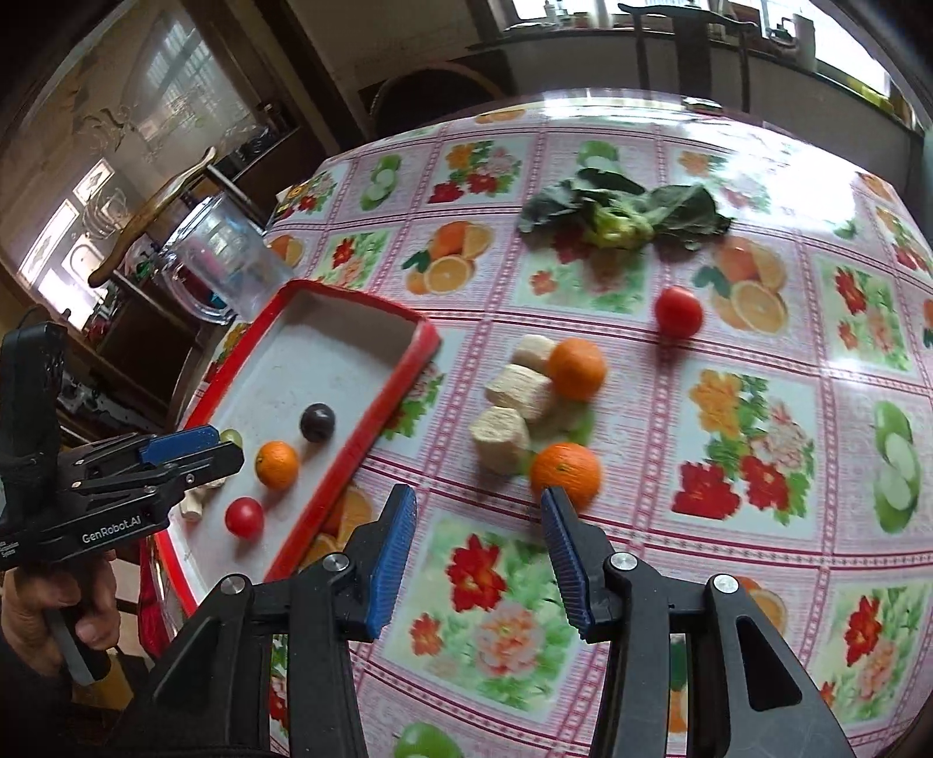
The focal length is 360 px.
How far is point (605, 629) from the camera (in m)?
0.063
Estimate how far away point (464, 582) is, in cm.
17.6
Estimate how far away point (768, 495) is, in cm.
14.3
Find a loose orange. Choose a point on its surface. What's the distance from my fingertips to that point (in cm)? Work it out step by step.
Where the fingertips would meet: at (478, 500), depth ≈ 12.9 cm
Loose orange: at (566, 474), depth ≈ 15.8 cm
Forward = object depth - fingertip depth = 15.8 - 12.9 = 2.9 cm
Right of the fingertips ≈ 4.0 cm
Down from the fingertips ≈ -0.3 cm
Straight-line distance = √(forward² + right² + down²) = √(2.9² + 4.0² + (-0.3)²) = 4.9 cm
